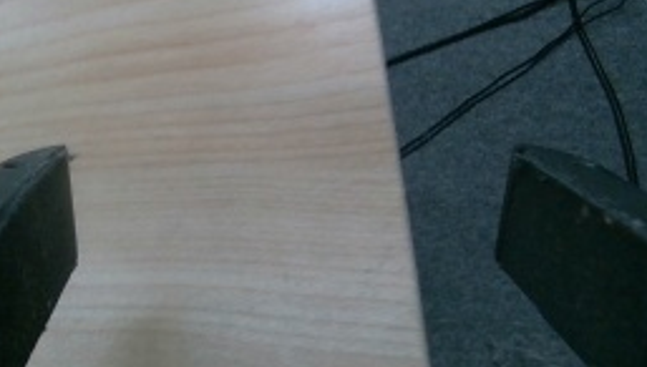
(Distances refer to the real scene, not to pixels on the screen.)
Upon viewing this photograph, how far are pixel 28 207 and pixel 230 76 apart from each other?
84 mm

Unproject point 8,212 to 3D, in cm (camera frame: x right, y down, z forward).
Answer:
(-4.3, 0.4, 7.0)

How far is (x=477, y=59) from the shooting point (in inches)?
42.16

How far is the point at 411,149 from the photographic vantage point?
3.244ft

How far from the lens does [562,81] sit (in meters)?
1.04

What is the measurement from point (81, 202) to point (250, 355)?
0.188 ft

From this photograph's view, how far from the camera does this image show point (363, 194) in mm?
131

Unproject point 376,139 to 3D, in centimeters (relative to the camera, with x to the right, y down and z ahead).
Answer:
(1.3, -1.1, 13.9)

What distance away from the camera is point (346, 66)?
0.15 meters

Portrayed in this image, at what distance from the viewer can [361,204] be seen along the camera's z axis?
130mm

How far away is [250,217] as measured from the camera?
12.8 centimetres

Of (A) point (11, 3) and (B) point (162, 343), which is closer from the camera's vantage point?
(B) point (162, 343)

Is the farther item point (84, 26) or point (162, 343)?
point (84, 26)

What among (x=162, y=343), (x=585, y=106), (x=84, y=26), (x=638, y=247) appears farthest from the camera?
(x=585, y=106)

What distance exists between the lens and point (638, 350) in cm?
7.5

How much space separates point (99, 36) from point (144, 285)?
0.273ft

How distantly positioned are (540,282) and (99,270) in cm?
9.0

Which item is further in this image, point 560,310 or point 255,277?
point 255,277

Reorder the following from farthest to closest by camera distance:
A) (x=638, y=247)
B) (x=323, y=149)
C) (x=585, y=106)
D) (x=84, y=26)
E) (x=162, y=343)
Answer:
(x=585, y=106), (x=84, y=26), (x=323, y=149), (x=162, y=343), (x=638, y=247)

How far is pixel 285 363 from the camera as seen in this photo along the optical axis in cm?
11.3

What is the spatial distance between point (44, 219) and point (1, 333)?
0.063ft

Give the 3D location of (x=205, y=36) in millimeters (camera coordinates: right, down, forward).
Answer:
(-35, -44, 158)

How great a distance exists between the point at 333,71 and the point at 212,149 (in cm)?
4.0
